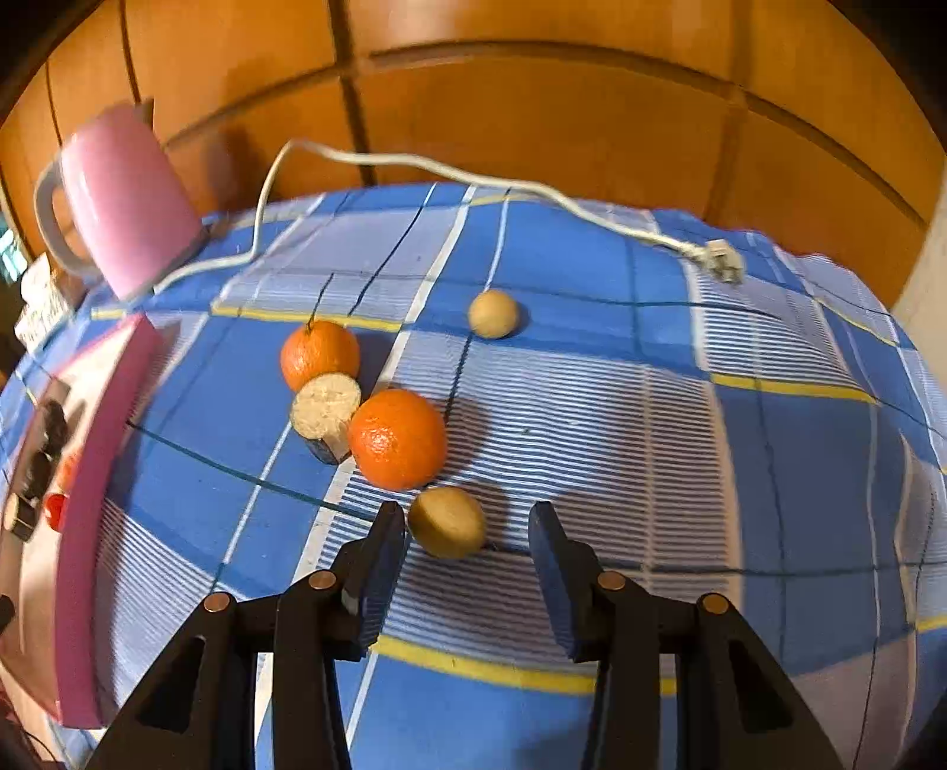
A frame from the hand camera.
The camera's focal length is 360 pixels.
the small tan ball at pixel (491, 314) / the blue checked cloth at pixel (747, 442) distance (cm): 14.7
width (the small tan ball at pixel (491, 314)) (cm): 2.6
